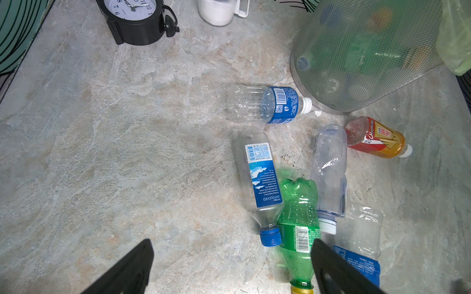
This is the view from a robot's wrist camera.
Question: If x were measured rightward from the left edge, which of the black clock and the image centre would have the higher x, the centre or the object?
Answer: the centre

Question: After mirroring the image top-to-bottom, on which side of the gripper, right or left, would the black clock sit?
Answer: left

